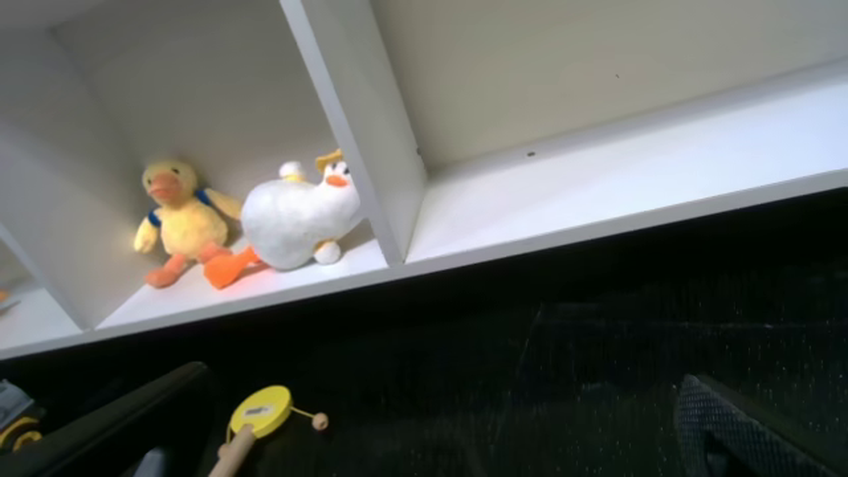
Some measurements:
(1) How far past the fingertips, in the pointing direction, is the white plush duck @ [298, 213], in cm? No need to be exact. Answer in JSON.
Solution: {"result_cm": 24}
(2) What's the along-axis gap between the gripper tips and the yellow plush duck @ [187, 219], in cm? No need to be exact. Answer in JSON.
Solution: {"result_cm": 33}
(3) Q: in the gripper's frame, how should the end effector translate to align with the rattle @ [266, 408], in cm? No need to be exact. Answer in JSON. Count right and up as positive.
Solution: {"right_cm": -13, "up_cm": -21}
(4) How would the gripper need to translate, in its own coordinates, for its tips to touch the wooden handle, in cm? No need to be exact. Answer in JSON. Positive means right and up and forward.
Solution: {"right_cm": -13, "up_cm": -21, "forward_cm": 13}
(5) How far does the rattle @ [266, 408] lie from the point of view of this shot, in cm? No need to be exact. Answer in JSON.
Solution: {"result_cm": 35}
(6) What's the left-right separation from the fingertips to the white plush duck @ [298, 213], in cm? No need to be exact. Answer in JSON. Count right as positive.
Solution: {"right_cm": -10}
